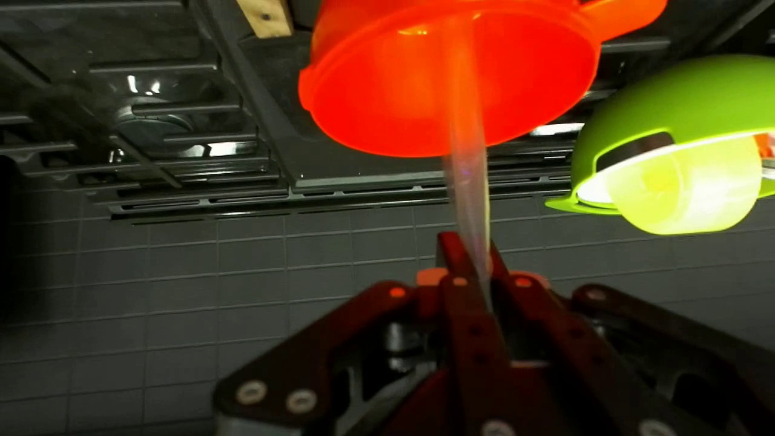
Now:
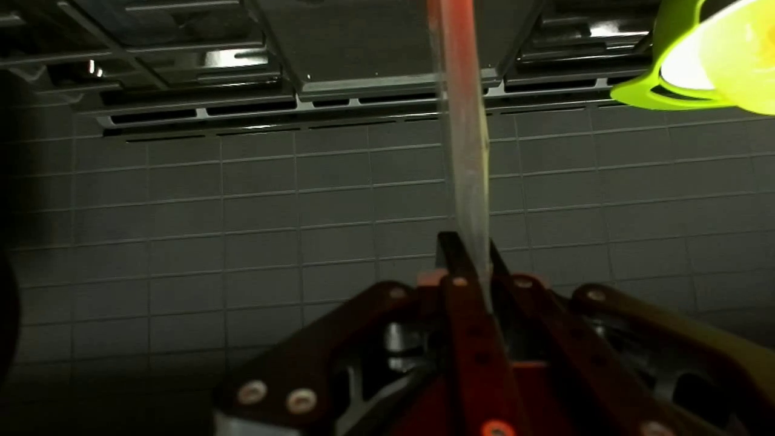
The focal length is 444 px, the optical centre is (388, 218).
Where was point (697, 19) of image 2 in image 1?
[595, 170]
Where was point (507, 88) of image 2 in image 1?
hidden
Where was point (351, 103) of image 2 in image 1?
[336, 193]
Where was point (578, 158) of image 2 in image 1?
[529, 239]
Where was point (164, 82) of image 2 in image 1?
[178, 181]
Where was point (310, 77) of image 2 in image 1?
[303, 176]
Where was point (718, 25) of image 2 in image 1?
[610, 175]
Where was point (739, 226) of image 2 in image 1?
[664, 297]
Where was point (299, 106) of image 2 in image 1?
[290, 196]
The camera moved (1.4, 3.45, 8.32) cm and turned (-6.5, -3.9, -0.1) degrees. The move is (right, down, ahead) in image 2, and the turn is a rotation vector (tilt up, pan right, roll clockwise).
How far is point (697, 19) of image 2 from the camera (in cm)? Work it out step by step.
Same point in image 1: (595, 170)
Lens distortion: small
Corrected for the turn = (595, 170) rotated by (6.5, 3.9, 0.1) degrees = (638, 116)
Disparity in y = 116 − 19 = 97 px
Pixels from centre = 116 − 218 = -102 px
Depth = (focal length × move down − pixels from centre × move ahead) ÷ disparity = (444 × 3.45 − (-102) × 8.32) ÷ 97 = (1531.8 − (-848.64)) ÷ 97 = 2380.44 ÷ 97 = 24.5 cm
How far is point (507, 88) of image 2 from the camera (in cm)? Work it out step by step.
Same point in image 1: hidden, so can't triangulate
Depth by eye ≈ 53.2 cm
